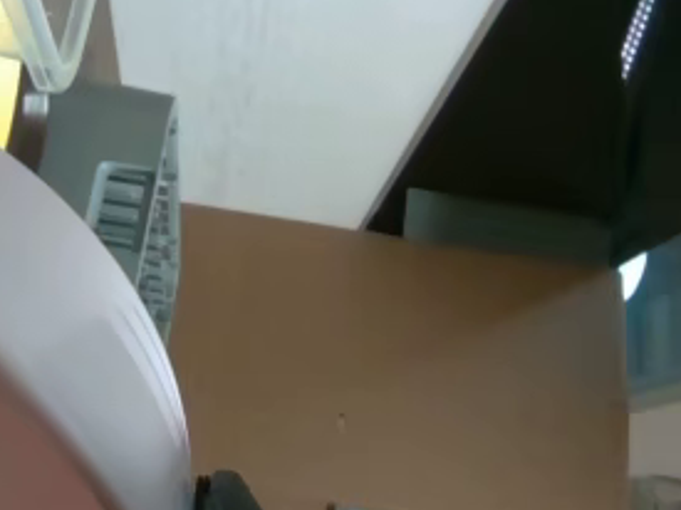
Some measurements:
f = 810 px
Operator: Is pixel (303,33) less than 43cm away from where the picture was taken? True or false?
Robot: False
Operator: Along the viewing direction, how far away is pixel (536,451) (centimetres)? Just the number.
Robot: 123.4
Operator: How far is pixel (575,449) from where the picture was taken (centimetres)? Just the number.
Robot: 124.5
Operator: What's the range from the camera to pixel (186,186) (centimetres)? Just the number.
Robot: 122.6
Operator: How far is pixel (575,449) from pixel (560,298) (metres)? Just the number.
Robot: 0.223
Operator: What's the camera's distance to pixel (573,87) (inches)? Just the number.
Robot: 57.0
